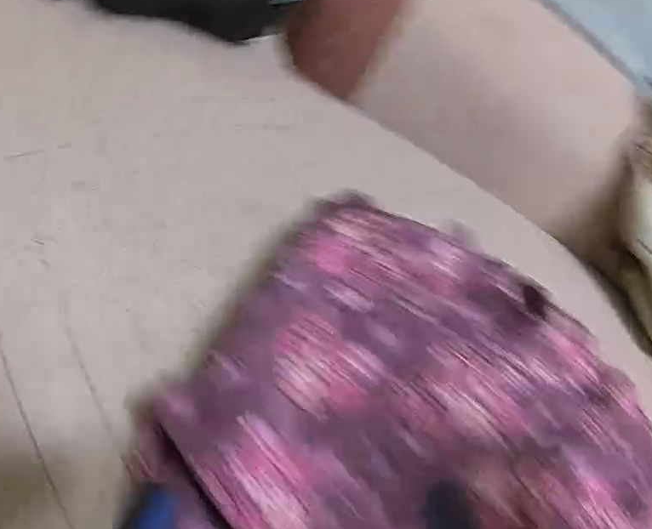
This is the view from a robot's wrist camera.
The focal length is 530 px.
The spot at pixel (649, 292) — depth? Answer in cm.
Its depth is about 53.3 centimeters.
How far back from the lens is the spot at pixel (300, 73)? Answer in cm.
Somewhere near 54.3 centimeters.
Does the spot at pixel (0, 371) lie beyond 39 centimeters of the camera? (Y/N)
N.
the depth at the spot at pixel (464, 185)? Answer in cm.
Its depth is about 55.2 centimeters.
